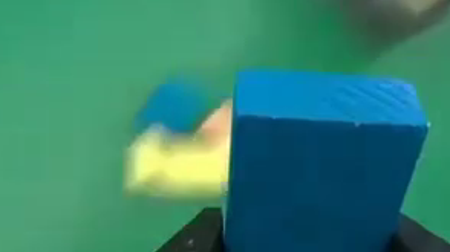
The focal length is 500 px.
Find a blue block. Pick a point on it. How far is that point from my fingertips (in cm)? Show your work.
Where the fingertips would meet: at (294, 230), depth ≈ 11.0 cm
Blue block: at (320, 208), depth ≈ 8.5 cm
Ahead = object depth - fingertip depth = 8.5 - 11.0 = -2.5 cm
Right of the fingertips ≈ 0.2 cm
Down from the fingertips ≈ -0.8 cm
Total distance = sqrt(ahead^2 + right^2 + down^2) = sqrt((-2.5)^2 + 0.2^2 + (-0.8)^2) = 2.6 cm
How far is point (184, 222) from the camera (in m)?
0.333
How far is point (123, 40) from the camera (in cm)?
34.4
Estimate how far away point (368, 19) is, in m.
0.392
